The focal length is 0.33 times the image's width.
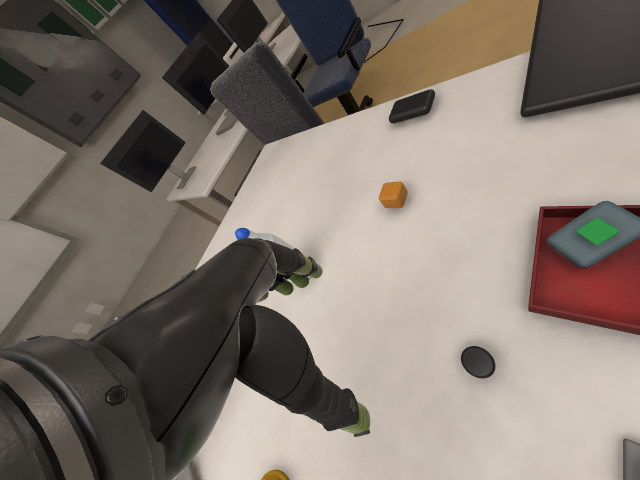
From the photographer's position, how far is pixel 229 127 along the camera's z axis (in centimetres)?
188.9

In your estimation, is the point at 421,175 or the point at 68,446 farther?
the point at 421,175

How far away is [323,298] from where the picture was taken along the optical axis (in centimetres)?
56.3

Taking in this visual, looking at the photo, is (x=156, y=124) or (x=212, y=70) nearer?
(x=156, y=124)

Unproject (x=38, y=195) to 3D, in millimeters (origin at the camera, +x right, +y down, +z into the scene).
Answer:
(-3983, -630, 3342)

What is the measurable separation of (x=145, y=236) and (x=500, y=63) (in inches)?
203.72

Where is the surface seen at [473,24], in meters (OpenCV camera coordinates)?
(1.221, -1.714, 1.878)

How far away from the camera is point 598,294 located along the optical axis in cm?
30.1

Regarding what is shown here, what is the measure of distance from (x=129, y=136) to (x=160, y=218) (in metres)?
3.191

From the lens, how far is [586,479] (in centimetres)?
24.8

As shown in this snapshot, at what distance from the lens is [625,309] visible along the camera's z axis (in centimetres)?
28.3

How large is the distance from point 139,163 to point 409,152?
1955mm

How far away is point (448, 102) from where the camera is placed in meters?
0.617

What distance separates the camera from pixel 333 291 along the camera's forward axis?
1.820 feet

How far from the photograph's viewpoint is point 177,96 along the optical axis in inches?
175.93

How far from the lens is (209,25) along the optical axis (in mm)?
3525

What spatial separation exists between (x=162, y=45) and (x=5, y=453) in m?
6.152

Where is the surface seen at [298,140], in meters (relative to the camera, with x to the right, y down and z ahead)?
(-0.096, -0.443, 1.052)

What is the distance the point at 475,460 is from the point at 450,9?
10.595 ft

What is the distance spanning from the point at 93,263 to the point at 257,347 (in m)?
5.205

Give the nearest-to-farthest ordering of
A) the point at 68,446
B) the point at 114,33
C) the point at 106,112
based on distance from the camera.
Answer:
the point at 68,446
the point at 106,112
the point at 114,33

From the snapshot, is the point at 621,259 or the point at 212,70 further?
the point at 212,70

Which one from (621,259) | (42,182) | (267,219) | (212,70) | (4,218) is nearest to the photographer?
(621,259)
